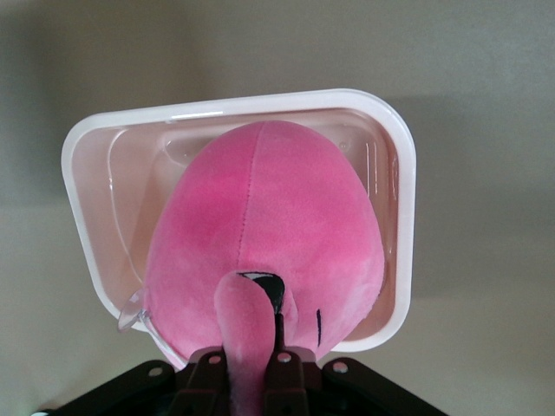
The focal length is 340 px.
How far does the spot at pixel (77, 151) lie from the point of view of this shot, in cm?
31.4cm

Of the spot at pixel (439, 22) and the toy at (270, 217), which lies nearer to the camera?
the toy at (270, 217)

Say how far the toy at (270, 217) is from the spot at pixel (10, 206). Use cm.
56.7cm

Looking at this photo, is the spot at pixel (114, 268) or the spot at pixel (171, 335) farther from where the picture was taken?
the spot at pixel (114, 268)

